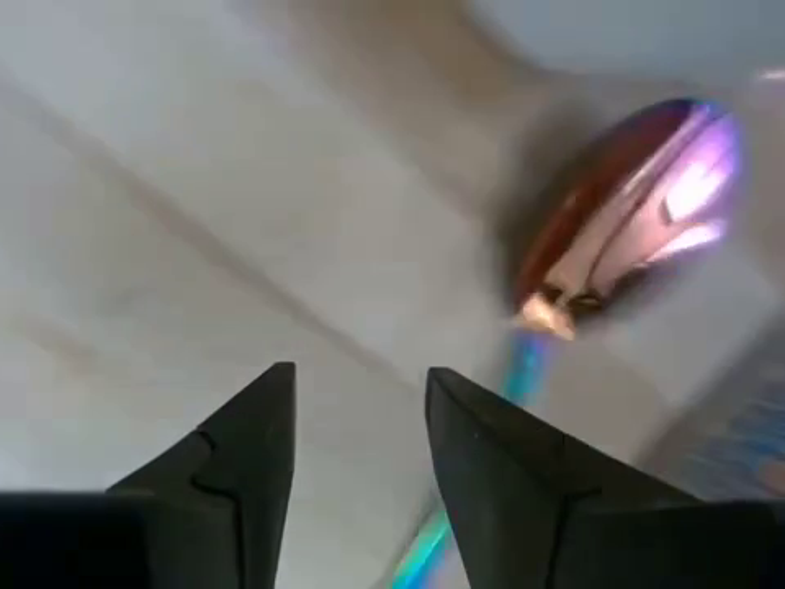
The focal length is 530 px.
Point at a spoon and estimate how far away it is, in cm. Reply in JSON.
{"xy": [625, 203], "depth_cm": 13.7}
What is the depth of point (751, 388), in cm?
15.4
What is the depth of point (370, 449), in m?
0.155
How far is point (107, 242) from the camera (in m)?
0.129
